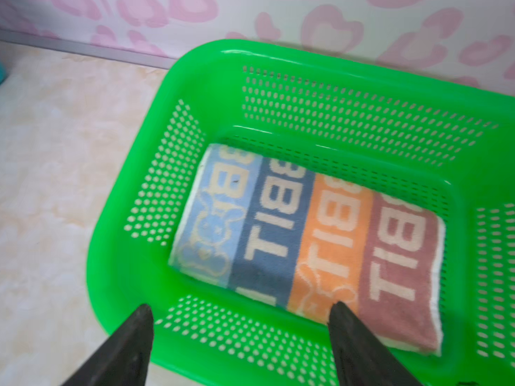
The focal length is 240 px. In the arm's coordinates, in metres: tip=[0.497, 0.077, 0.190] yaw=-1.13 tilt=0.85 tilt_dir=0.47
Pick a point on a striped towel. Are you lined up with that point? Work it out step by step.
Striped towel: pixel (308, 241)
Going straight down, the gripper lands at: (241, 296)
Error right in the image ≈ 0.070 m
Error up in the image ≈ 0.050 m
Image right, in the arm's axes = (cos(yaw), sin(yaw)) = (cos(-1.13), sin(-1.13)) = (0.427, -0.904)
Image up, in the arm's axes = (-sin(yaw), cos(yaw)) = (0.904, 0.427)
Move = error right × image right + error up × image up = 0.070 × (0.427, -0.904) + 0.050 × (0.904, 0.427) = (0.075, -0.042) m
Goal = tip + move = (0.497, 0.077) + (0.075, -0.042) = (0.572, 0.035) m
Distance to move = √(0.075² + (-0.042)²) = 0.086 m
Lined up (within 0.02 m)? 0.086 ≥ 0.02, so no
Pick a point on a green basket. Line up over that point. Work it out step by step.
Green basket: pixel (105, 263)
Going straight down, the gripper lands at: (241, 296)
Error right in the image ≈ -0.102 m
Error up in the image ≈ 0.025 m
Image right, in the arm's axes = (cos(yaw), sin(yaw)) = (cos(-1.13), sin(-1.13)) = (0.427, -0.904)
Image up, in the arm's axes = (-sin(yaw), cos(yaw)) = (0.904, 0.427)
Move = error right × image right + error up × image up = -0.102 × (0.427, -0.904) + 0.025 × (0.904, 0.427) = (-0.021, 0.103) m
Goal = tip + move = (0.497, 0.077) + (-0.021, 0.103) = (0.476, 0.180) m
Distance to move = √((-0.021)² + 0.103²) = 0.105 m
Already lined up (within 0.02 m)? 0.105 ≥ 0.02, so no
